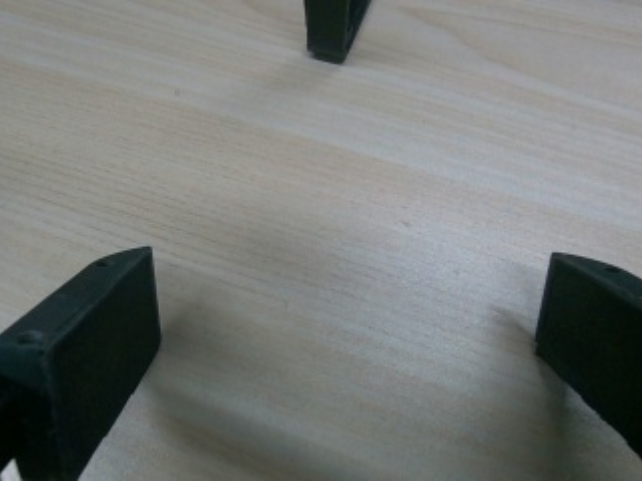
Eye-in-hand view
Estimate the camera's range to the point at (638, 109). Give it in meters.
roughly 0.185 m
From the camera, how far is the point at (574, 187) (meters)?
roughly 0.164 m
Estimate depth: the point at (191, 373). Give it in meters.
roughly 0.129 m
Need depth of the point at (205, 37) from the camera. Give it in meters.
roughly 0.202 m
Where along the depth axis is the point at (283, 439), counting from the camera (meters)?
roughly 0.122 m
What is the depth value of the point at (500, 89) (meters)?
roughly 0.189 m
